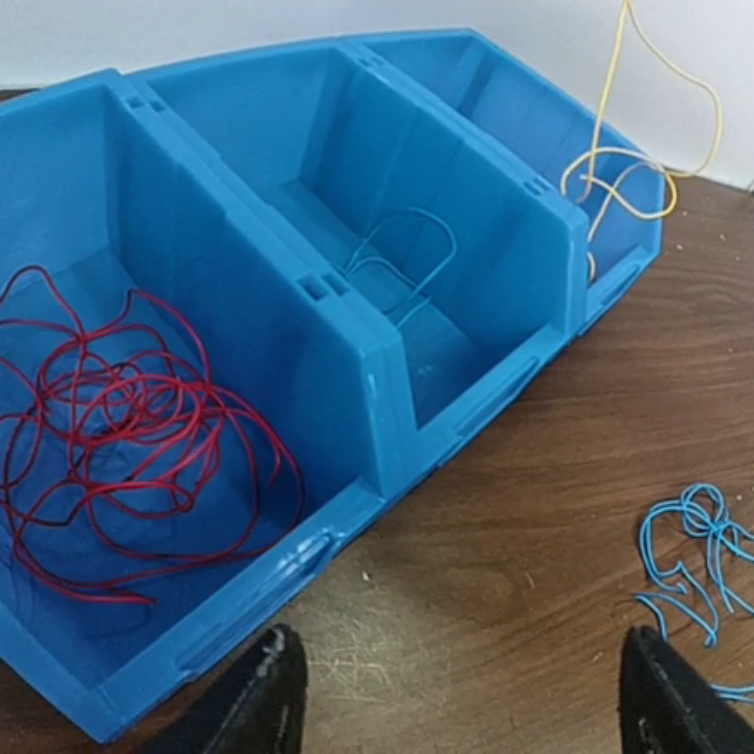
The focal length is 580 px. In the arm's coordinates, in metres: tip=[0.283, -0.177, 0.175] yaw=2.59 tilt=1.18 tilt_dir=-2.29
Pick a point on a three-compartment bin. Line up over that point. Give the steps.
Three-compartment bin: pixel (344, 206)
Spot straight below the gripper: (317, 720)
Error right in the image ≈ -0.033 m (as if seen from straight overhead; perspective puts the point's pixel right of the landing spot)
Error up in the image ≈ 0.311 m
Image right, in the arm's axes = (cos(yaw), sin(yaw)) = (cos(2.59), sin(2.59)) = (-0.852, 0.524)
Image up, in the arm's axes = (-sin(yaw), cos(yaw)) = (-0.524, -0.852)
Move = error right · image right + error up · image up = -0.033 · (-0.852, 0.524) + 0.311 · (-0.524, -0.852) = (-0.135, -0.282) m
New position = tip + move = (0.283, -0.177) + (-0.135, -0.282) = (0.148, -0.459) m
Distance to move = √((-0.135)² + (-0.282)²) = 0.313 m
Lined up to begin with (within 0.02 m)? 0.313 ≥ 0.02, so no
